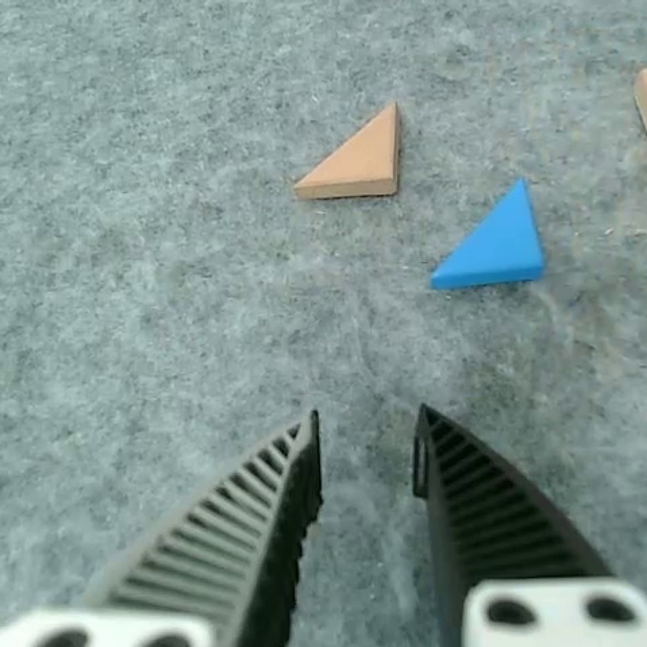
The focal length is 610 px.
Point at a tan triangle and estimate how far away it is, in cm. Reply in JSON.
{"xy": [361, 168], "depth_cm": 20.3}
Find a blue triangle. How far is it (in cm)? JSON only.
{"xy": [501, 250], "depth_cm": 18.6}
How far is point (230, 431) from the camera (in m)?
0.18
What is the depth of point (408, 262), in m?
0.20
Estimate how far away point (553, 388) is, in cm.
17.5
